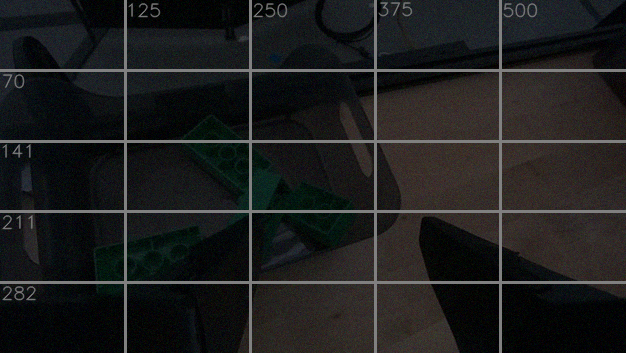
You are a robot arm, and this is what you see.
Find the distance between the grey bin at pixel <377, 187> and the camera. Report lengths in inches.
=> 8.2 inches
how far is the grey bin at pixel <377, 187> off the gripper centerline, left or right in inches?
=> Right 1.2 inches
